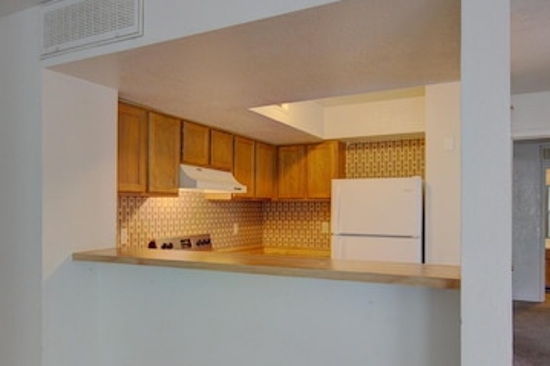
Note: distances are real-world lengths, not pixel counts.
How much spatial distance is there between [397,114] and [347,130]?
499 mm

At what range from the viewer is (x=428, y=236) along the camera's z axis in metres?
3.74

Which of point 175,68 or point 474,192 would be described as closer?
point 474,192

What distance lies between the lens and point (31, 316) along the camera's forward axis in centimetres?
217

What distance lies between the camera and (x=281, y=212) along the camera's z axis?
5.33 m

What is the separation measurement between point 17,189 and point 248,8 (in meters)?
1.48

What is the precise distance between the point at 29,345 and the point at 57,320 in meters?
0.17

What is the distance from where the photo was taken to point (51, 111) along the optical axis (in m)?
2.22

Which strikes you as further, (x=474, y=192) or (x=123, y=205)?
(x=123, y=205)

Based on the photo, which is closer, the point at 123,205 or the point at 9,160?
the point at 9,160

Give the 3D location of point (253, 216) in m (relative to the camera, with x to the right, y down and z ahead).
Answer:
(-0.25, 0.39, 5.19)

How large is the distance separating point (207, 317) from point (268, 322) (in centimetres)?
33

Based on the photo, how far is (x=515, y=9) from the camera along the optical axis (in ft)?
8.00

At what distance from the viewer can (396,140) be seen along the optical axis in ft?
15.7

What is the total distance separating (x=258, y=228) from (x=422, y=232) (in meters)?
2.05

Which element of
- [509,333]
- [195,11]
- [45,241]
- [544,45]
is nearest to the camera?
[509,333]

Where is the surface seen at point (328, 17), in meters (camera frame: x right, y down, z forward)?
(0.19, -0.58, 1.68)

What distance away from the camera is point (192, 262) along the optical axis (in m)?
1.99

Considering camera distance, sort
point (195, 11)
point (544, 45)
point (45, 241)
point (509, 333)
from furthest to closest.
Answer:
point (544, 45) → point (45, 241) → point (195, 11) → point (509, 333)

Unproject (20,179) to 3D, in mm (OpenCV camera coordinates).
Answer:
(-1277, -15, 2227)

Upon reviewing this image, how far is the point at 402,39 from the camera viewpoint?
6.25 ft

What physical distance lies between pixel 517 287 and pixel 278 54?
622cm

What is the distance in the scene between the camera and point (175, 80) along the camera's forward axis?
243 cm
